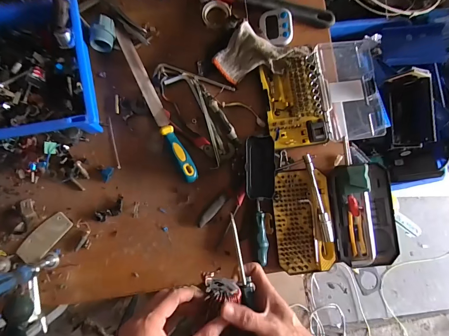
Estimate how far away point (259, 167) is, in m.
0.506
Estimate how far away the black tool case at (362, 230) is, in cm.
52.4
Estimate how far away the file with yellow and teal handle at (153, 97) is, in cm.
52.3
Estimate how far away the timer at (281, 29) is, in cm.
54.6
